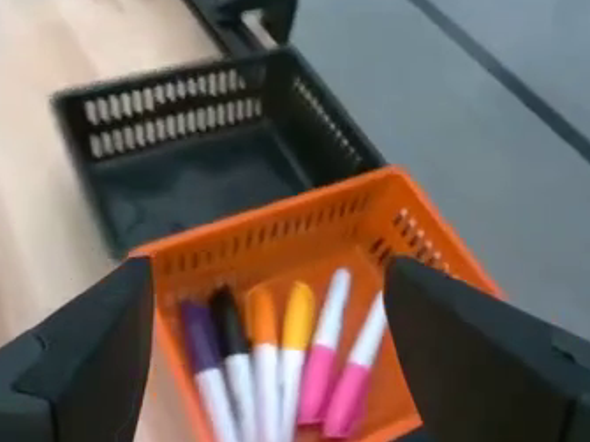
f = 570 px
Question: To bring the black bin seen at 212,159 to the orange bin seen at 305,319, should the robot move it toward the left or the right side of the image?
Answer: right

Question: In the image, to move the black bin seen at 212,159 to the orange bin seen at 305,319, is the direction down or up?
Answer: down

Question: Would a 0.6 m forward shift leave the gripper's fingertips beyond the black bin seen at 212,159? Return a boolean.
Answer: True

